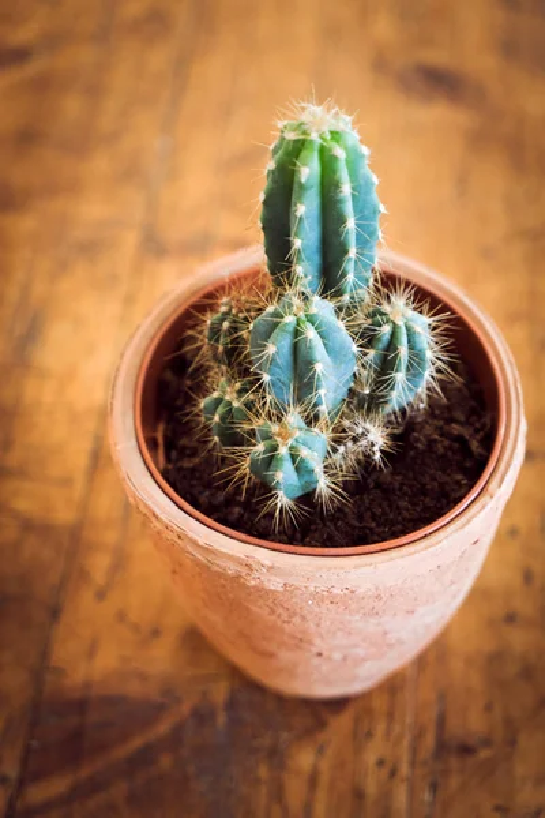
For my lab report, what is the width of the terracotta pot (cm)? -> 11.6cm or so.
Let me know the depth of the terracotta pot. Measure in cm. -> The depth is 32.9cm.
